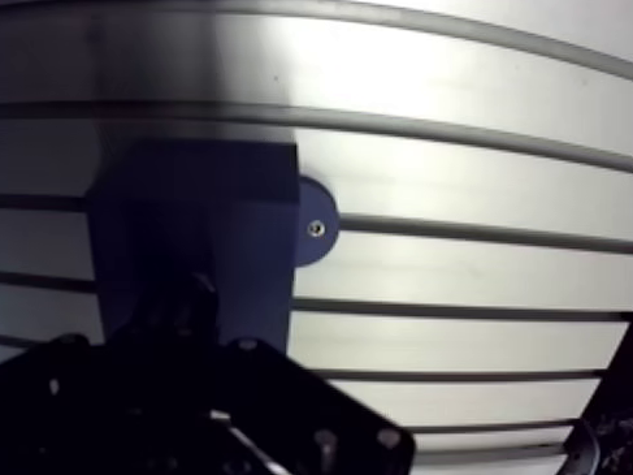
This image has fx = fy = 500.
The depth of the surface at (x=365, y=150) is 22.7 centimetres.
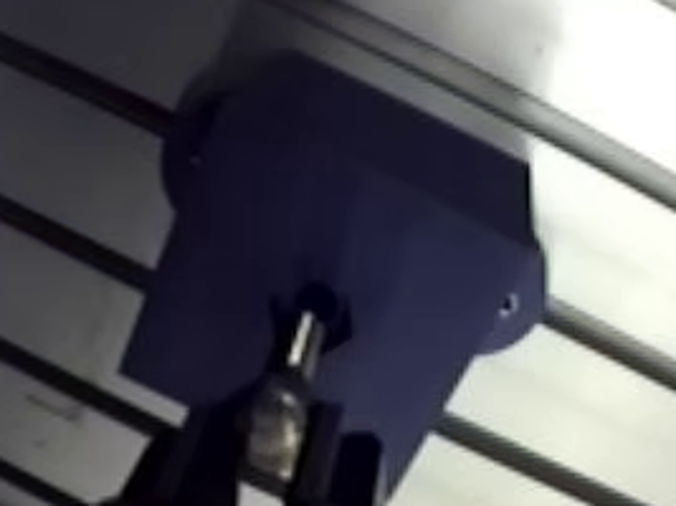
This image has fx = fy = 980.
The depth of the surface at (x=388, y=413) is 22.3 centimetres.
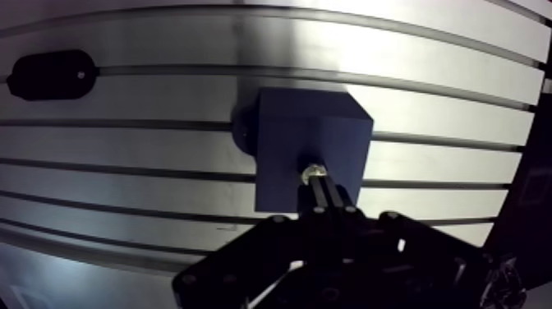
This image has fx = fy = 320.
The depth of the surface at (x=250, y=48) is 24.0 centimetres.
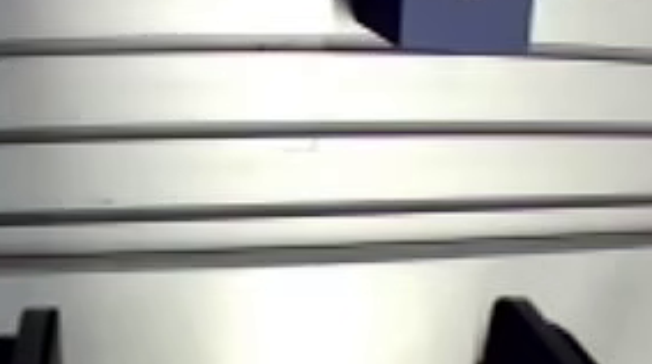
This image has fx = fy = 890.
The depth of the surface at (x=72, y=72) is 46.3 centimetres.
